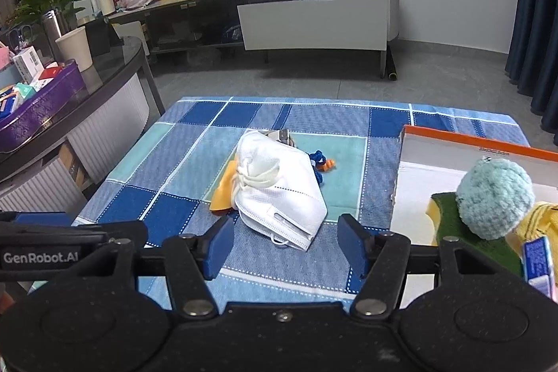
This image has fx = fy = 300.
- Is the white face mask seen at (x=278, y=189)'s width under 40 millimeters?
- No.
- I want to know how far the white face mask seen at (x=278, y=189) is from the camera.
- Approximately 266 millimeters.
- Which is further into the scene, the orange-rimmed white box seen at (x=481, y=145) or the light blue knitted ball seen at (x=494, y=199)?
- The orange-rimmed white box.
